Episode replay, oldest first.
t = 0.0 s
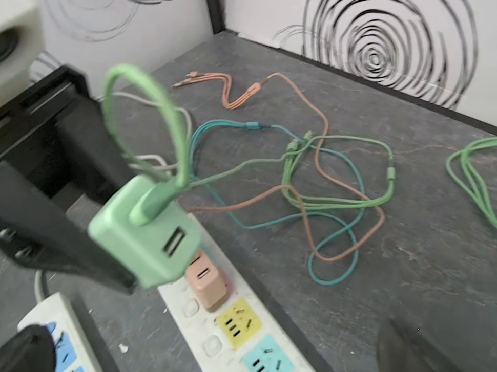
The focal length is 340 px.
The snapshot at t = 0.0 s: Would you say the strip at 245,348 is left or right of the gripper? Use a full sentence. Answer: Aligning the TCP with the strip at 245,348 requires a shift to the right.
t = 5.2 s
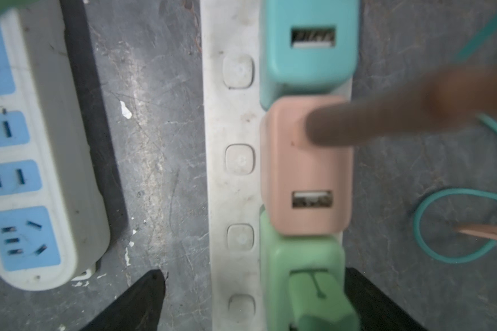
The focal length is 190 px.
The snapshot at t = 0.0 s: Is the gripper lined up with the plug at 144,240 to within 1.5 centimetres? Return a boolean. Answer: false
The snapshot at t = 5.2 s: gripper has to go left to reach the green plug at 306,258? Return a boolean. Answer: false
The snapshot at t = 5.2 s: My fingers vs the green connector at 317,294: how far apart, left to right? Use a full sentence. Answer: With respect to the gripper tips, the lateral displacement of the green connector at 317,294 is 1.9 centimetres to the right.
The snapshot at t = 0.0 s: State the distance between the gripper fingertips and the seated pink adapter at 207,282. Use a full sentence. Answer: Distance from the claw tips to the seated pink adapter at 207,282 is estimated at 23.3 centimetres.
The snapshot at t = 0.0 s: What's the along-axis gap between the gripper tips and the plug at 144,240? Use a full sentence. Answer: Depth-wise, along the approach, the plug at 144,240 lies in front of the fingers by 4.3 centimetres.
